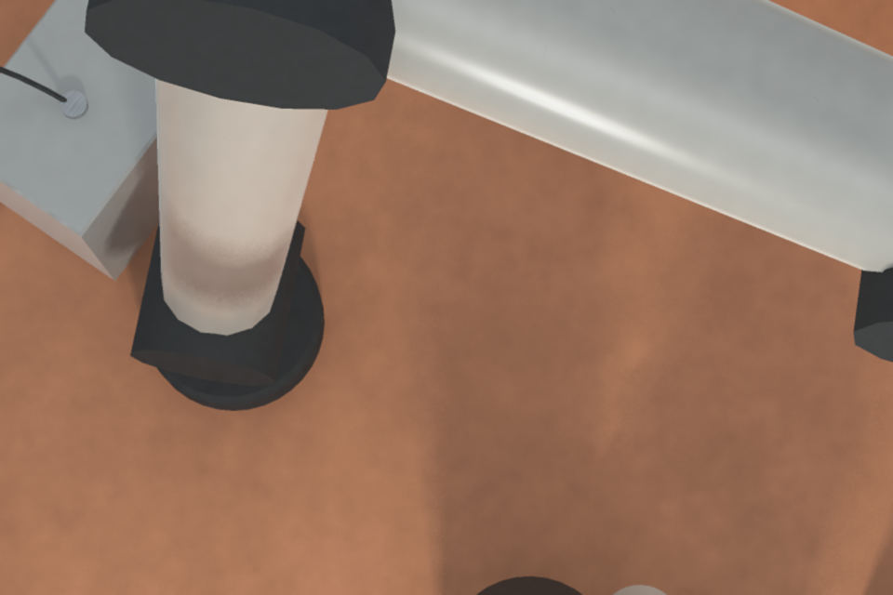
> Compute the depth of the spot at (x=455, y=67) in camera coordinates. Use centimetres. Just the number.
55.1
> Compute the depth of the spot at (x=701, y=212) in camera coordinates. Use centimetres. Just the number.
124.3
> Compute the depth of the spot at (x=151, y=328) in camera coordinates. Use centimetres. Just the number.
109.3
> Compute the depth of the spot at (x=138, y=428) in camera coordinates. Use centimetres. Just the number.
121.3
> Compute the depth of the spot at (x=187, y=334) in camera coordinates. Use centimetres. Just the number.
108.2
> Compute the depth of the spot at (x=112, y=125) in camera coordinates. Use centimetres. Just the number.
112.9
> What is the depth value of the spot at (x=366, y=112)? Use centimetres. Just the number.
125.7
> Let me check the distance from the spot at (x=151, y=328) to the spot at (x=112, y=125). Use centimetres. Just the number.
12.9
